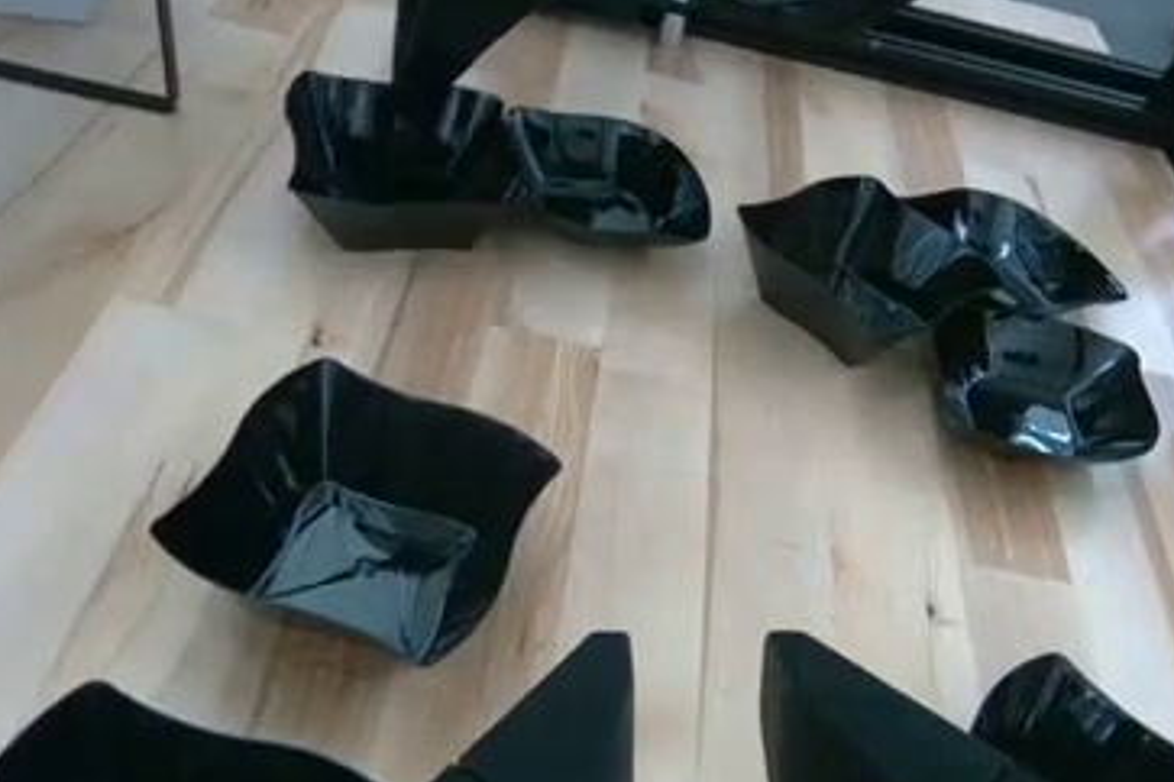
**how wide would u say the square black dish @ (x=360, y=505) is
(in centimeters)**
About 8.5 cm.

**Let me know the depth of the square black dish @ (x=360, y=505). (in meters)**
About 0.331 m.

